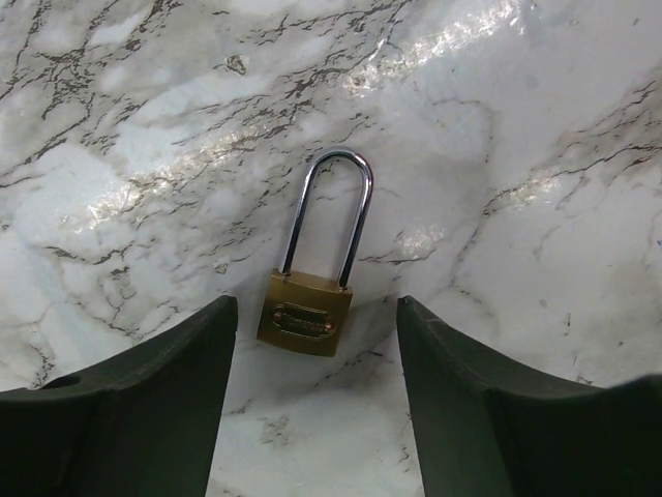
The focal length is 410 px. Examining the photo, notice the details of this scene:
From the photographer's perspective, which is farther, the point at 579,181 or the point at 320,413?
the point at 320,413

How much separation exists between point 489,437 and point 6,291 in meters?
0.169

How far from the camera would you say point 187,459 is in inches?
3.91

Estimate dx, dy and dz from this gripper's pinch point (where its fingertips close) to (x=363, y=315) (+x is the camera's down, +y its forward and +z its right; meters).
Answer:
(0.005, 0.008, 0.018)

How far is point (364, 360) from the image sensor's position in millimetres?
162

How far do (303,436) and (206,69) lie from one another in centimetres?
14.5

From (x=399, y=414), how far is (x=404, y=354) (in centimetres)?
4.8

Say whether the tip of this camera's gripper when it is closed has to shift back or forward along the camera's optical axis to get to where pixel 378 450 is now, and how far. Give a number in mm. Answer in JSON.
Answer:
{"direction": "forward", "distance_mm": 24}

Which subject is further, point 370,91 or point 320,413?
point 320,413

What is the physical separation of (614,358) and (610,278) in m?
0.036

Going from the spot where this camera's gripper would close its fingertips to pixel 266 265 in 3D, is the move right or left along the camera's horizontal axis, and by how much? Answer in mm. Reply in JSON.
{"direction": "left", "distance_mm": 19}

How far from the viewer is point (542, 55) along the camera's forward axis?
0.444 feet

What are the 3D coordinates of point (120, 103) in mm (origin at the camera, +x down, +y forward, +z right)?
(-50, 133, -71)

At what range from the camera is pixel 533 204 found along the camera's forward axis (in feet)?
0.487

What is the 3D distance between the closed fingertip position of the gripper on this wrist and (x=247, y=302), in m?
0.026

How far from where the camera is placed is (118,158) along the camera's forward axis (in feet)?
0.452

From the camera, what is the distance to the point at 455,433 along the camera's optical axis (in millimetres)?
81

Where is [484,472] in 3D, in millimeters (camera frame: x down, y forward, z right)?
(37, 68, 25)

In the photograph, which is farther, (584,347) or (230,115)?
(584,347)

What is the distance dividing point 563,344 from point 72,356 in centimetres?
19.5

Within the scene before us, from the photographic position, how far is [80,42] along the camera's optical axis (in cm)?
12.8

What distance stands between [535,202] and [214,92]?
0.393 ft

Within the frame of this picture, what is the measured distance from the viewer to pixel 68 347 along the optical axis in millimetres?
155

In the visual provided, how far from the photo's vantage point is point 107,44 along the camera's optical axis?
0.129 meters

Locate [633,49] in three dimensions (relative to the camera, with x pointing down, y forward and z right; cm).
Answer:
(-6.9, 13.6, 10.2)
